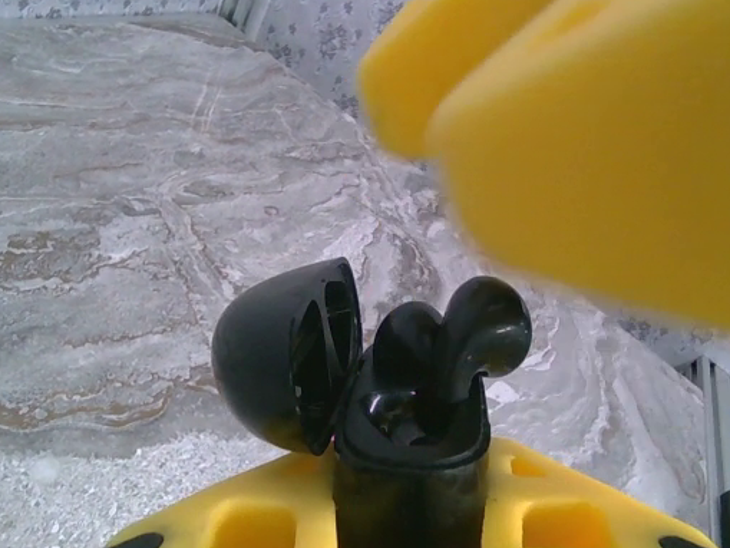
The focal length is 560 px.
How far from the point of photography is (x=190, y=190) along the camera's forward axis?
0.438 m

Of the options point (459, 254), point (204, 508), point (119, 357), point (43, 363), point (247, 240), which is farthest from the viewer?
point (459, 254)

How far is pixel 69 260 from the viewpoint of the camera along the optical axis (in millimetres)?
344

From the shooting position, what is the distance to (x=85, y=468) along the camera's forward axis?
268 mm

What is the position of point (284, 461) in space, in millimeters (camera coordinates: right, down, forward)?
(-11, 26, 79)

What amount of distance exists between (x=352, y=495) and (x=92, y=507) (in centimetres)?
23.8

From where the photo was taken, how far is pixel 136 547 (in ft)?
0.204

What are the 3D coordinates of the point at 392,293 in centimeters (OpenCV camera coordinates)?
(2.3, 1.6, 46.2)

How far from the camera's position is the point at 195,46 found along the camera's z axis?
1.981 ft

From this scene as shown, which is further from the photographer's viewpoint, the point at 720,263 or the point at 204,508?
the point at 204,508

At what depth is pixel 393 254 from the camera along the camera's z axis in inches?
19.74

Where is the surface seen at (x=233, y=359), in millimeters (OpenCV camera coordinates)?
(-16, 11, 71)

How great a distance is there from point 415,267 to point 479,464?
439mm

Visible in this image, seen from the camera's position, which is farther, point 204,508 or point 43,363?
point 43,363

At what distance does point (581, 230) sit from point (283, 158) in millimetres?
506

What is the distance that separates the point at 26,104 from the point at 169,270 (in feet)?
0.586

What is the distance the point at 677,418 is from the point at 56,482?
521 mm

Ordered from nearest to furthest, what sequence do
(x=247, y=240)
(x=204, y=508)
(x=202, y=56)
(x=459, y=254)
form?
(x=204, y=508)
(x=247, y=240)
(x=459, y=254)
(x=202, y=56)

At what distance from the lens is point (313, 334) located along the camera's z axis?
77 millimetres

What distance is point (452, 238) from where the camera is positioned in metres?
0.570

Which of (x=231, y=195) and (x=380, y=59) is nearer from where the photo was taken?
(x=380, y=59)

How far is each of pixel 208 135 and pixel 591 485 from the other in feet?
1.581

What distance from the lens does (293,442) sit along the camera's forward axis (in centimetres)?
7.1
